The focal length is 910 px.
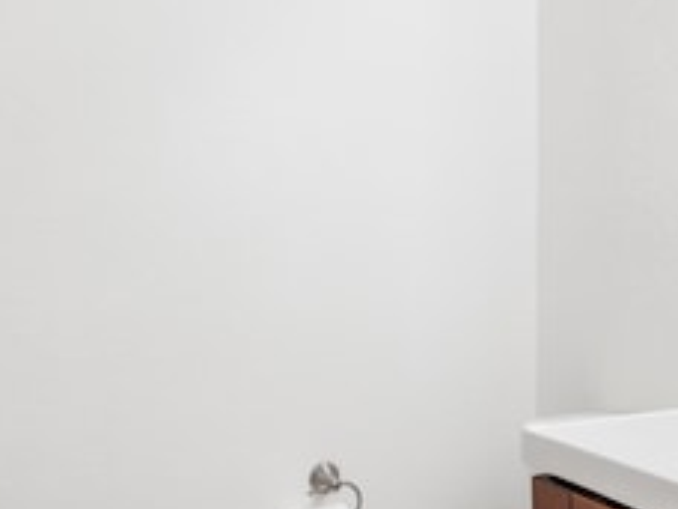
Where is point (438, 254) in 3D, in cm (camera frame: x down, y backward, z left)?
(0, -200, -23)

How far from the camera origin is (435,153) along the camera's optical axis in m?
1.99

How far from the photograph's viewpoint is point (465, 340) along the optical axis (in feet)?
6.68

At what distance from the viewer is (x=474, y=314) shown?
204cm

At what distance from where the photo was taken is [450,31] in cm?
199

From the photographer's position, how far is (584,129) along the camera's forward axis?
1.91 meters

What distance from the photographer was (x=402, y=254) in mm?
1971

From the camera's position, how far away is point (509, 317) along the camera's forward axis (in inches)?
81.8

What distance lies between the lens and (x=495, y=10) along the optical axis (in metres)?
2.03

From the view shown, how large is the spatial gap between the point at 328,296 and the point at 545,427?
0.83 metres

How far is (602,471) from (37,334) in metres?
1.11

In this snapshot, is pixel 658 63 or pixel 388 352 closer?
pixel 658 63

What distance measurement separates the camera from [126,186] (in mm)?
1776

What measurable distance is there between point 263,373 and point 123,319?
29cm

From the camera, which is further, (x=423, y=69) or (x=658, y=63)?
(x=423, y=69)

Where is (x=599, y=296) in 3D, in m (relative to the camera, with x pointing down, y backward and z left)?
(0.09, -1.88, -0.55)

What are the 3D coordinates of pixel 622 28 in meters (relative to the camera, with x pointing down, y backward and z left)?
(-0.46, -1.77, -0.58)

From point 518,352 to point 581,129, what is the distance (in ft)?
1.76

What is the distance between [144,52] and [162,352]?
57 cm

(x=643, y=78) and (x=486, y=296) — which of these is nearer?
(x=643, y=78)

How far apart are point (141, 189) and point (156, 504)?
0.60m
